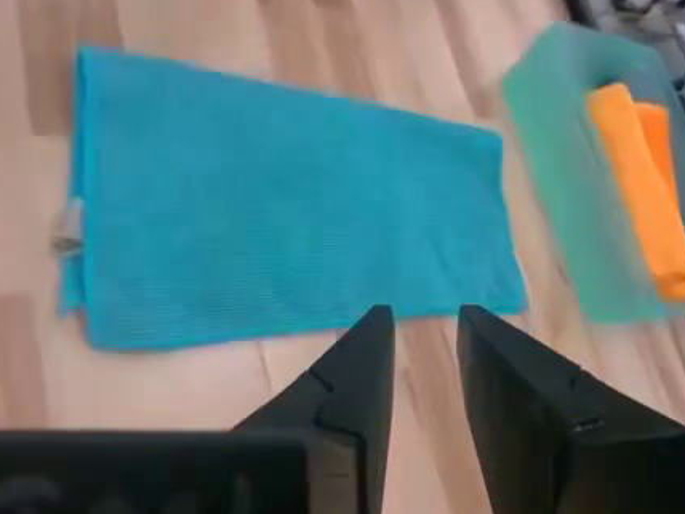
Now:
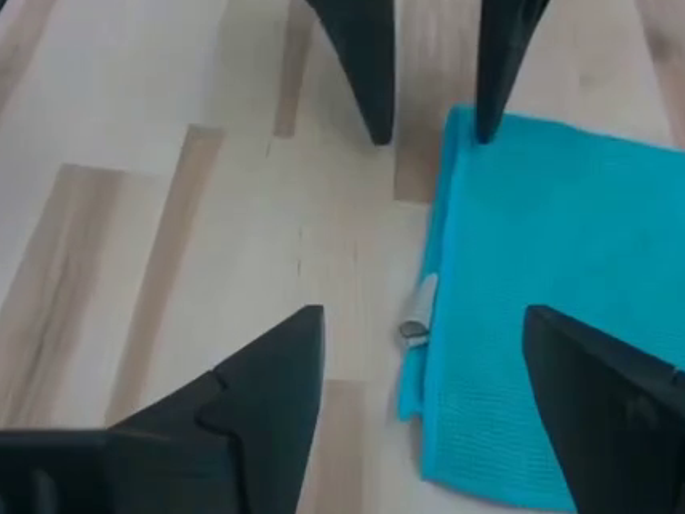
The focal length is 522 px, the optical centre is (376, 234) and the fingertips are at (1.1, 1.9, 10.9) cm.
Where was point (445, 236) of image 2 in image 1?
[86, 164]
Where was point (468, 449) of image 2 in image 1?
[125, 320]
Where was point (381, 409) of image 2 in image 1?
[48, 309]
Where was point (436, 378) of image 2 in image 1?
[92, 278]
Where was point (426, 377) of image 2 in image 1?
[85, 279]
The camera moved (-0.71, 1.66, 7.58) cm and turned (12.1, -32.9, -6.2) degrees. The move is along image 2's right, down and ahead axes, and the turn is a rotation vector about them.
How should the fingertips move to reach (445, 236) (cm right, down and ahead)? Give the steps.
Same point in image 1: (86, 164)
Lens distortion: small
With the camera's turn undone = (86, 164) rotated by (-12.1, 32.9, 6.2) degrees = (415, 268)
Parallax in y = 268 - 236 = 32 px
Pixels from centre = 268 - 234 = 34 px
Depth = (focal length * move down - pixels from centre * move ahead) / parallax = (522 * 1.66 - 34 * 7.58) / 32 = (866.52 - 257.72) / 32 = 608.8 / 32 = 19.0 cm
Right of the camera = (x - centre x) * depth / focal length = (445 - 376) * 19.0 / 522 = 2.5 cm
Down from the camera = (y - centre y) * depth / focal length = (236 - 234) * 19.0 / 522 = 0.1 cm
From the fingertips = (right, down, depth) - fingertips = (2.5, 0.1, 19.0) - (1.1, 1.9, 10.9) = (1.4, -1.8, 8.1) cm
Between the fingers? no
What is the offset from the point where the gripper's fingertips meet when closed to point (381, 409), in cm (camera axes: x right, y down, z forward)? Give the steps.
Same point in image 1: (48, 309)
Lens distortion: small
With the camera's turn undone = (48, 309) rotated by (-12.1, 32.9, 6.2) degrees = (367, 390)
Parallax in y = 390 - 409 = -19 px
Pixels from centre = 390 - 234 = 156 px
Depth = (focal length * move down - pixels from centre * move ahead) / parallax = (522 * 1.66 - 156 * 7.58) / (-19) = (866.52 - 1182.48) / (-19) = -315.96 / (-19) = 16.6 cm
Right of the camera = (x - centre x) * depth / focal length = (381 - 376) * 16.6 / 522 = 0.2 cm
Down from the camera = (y - centre y) * depth / focal length = (409 - 234) * 16.6 / 522 = 5.6 cm
From the fingertips = (right, down, depth) - fingertips = (0.2, 5.6, 16.6) - (1.1, 1.9, 10.9) = (-0.9, 3.7, 5.7) cm
Between the fingers? no
